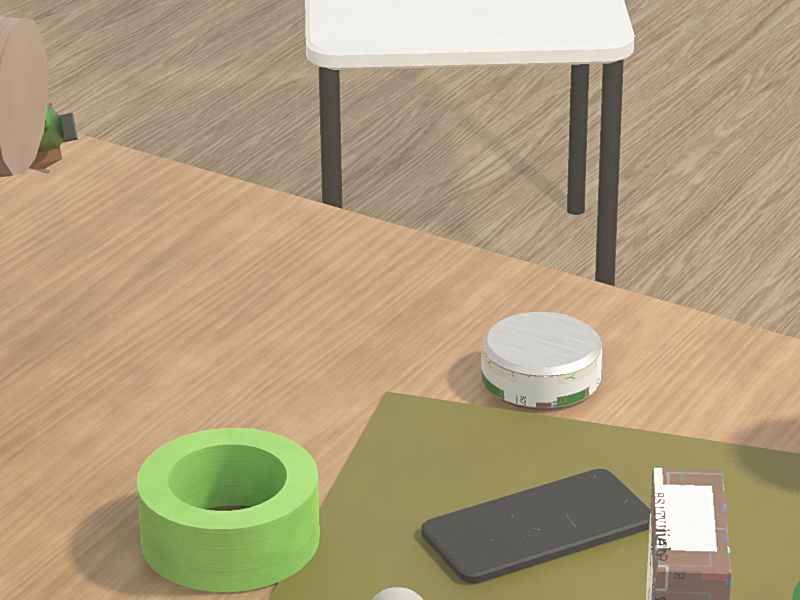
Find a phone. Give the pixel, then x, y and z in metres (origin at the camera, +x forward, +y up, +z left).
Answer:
(536, 525), at (1.599, -0.145, -0.088)

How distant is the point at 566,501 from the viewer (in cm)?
162.2

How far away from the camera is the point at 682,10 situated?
178.41 inches

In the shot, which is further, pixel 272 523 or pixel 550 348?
pixel 550 348

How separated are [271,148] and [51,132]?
2319mm

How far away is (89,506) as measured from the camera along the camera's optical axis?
1.639 m

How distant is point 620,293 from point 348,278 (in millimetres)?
208

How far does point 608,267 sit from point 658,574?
2221 millimetres

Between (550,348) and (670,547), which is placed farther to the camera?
(550,348)

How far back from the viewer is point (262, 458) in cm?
161.0

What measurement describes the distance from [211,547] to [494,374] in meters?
0.291

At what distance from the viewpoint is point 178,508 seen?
154.9cm

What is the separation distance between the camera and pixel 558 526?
62.89 inches

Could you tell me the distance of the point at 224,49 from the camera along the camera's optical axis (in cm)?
439.8

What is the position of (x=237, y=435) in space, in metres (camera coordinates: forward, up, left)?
(1.621, -0.089, 0.106)

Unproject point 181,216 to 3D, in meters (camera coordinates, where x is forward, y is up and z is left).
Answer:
(1.992, 0.067, 0.176)

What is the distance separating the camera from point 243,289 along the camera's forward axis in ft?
6.196

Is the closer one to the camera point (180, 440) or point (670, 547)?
point (670, 547)
